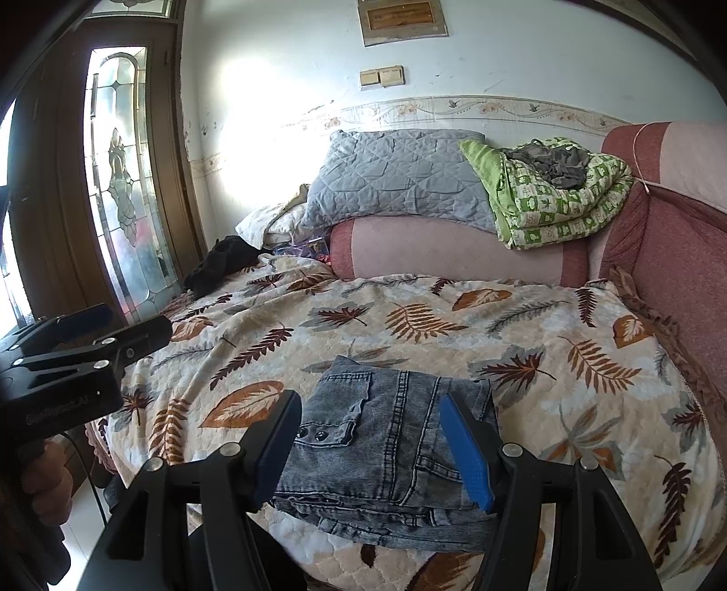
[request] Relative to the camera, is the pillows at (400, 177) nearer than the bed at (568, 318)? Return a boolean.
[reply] False
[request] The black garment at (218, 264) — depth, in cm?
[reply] 87.5cm
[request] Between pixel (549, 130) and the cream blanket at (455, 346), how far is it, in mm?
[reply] 887mm
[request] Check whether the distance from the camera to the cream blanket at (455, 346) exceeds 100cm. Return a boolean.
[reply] False
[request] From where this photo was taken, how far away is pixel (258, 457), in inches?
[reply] 3.1in
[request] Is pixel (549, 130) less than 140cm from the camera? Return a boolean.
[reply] True
